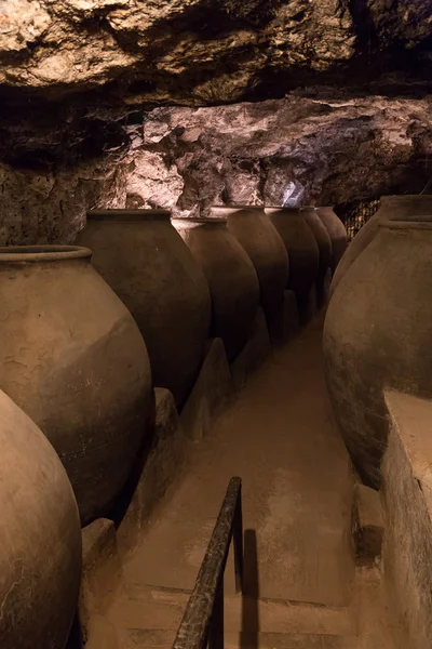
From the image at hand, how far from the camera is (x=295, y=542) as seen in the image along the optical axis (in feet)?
7.31

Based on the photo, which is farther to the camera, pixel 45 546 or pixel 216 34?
pixel 216 34

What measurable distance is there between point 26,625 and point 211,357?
2.29 metres

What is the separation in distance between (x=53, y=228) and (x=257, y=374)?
5.59ft

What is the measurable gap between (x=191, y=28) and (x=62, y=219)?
151 centimetres

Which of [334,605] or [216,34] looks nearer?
[334,605]

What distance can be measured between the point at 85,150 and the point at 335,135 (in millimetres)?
3538

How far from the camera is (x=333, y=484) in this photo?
2.62m

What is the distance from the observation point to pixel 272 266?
417 centimetres

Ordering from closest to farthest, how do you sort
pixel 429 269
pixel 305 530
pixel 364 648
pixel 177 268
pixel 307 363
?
pixel 364 648 → pixel 429 269 → pixel 305 530 → pixel 177 268 → pixel 307 363

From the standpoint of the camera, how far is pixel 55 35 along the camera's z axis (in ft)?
7.82

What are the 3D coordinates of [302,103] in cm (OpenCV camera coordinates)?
(73, -186, 471)

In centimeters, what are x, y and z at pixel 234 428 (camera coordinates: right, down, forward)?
(11, 60, 321)

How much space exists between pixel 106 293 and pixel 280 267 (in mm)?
2526

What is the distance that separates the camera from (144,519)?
2.27 m

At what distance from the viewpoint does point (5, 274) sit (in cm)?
168

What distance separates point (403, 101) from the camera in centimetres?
406

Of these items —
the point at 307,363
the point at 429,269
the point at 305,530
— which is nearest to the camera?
the point at 429,269

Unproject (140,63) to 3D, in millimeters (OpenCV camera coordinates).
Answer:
(-351, -1220, 2615)

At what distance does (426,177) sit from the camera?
262 inches

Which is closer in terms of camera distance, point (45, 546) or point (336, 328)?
point (45, 546)

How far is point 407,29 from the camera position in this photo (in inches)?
92.8

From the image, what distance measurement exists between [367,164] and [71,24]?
16.6 ft
